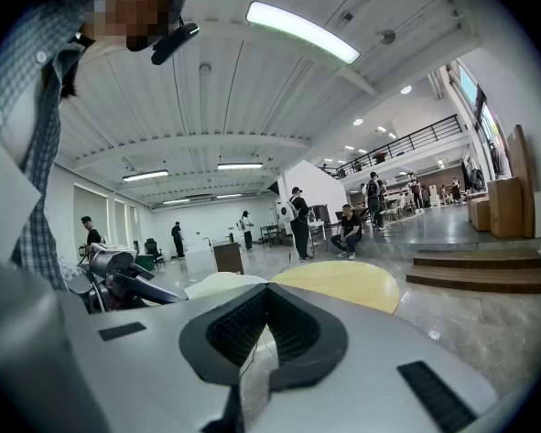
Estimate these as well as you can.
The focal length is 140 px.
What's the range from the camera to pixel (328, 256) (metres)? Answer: ~2.80 metres.
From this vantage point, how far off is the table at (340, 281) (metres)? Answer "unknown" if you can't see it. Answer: ~0.52 metres.
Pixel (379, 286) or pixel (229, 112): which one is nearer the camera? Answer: Pixel (379, 286).
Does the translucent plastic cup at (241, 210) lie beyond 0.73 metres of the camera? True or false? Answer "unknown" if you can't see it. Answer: unknown
